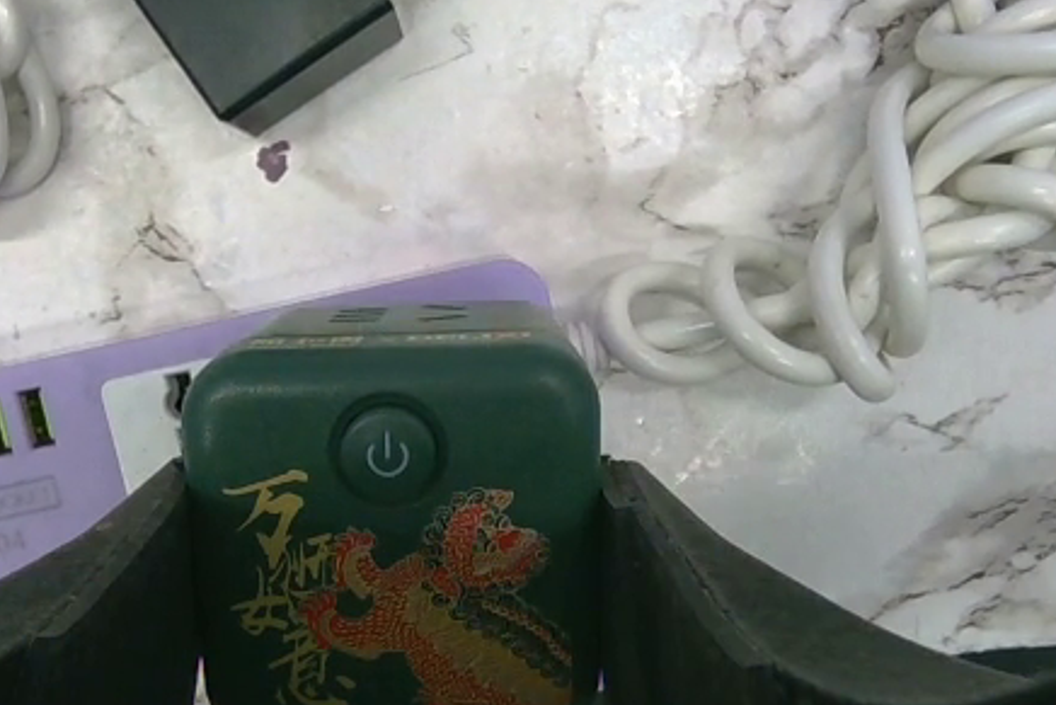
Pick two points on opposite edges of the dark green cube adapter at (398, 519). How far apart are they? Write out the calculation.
Actual span ≈ 5.2 cm
Edge pixels: (199, 527), (596, 513)
Span in pixels = √((596 − 199)² + (527 − 513)²) = 397 px
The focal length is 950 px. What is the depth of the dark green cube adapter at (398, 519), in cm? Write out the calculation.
Distance from the camera = focal length × actual span / span in pixels = 950 × 5.2 / 397 = 12.4 cm
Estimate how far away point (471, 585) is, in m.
0.124
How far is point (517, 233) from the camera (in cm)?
23.0
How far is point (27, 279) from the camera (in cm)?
22.9
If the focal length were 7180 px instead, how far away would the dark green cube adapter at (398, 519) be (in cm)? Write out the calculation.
Distance from the camera = focal length × actual span / span in pixels = 7180 × 5.2 / 397 = 94.0 cm
